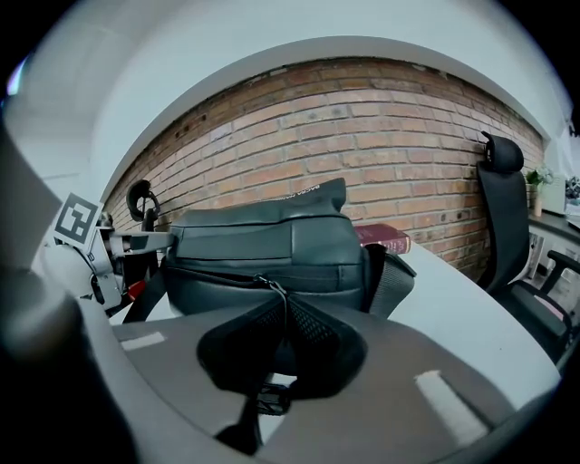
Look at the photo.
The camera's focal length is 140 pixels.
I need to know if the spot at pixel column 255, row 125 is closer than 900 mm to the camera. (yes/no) Yes
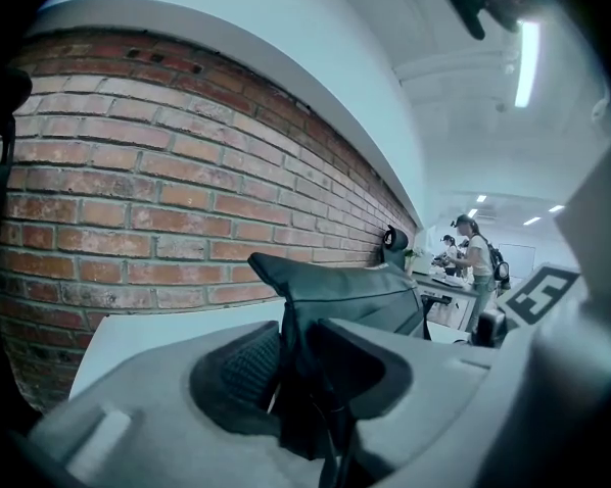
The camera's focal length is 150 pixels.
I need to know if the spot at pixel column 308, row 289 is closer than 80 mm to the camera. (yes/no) No
